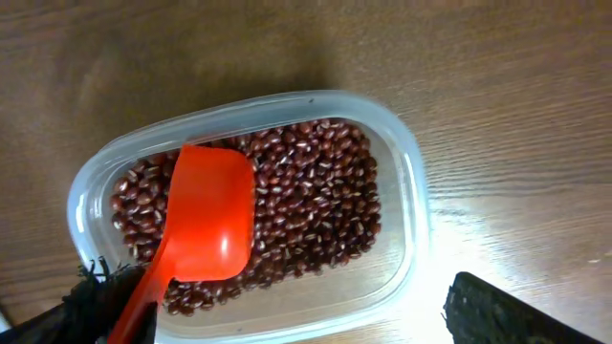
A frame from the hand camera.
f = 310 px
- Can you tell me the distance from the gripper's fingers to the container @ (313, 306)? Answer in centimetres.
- 15.5 centimetres
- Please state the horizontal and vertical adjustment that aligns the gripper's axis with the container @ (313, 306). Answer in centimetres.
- right: 0.7 centimetres / down: 11.9 centimetres
